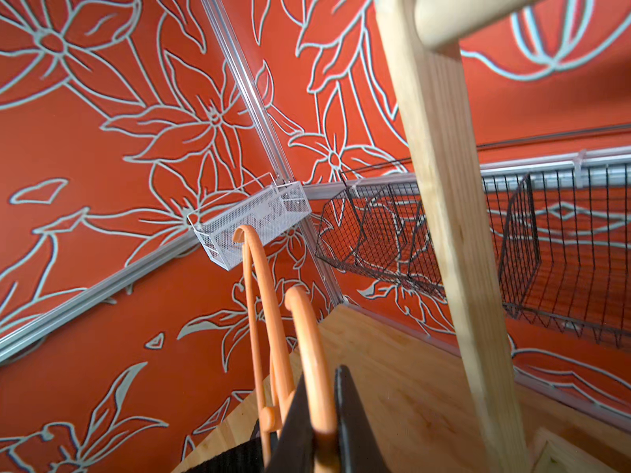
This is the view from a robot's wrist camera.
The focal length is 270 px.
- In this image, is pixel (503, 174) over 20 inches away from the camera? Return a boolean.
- false
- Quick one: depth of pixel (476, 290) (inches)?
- Estimated at 7.6 inches.
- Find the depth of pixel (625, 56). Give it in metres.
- Pixel (625, 56) sits about 0.233 metres away.
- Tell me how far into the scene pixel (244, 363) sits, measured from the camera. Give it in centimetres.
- 79.2 centimetres, roughly.
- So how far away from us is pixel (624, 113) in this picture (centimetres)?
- The camera is 25.1 centimetres from pixel (624, 113).
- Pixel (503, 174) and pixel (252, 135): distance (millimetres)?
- Just about 629 millimetres.
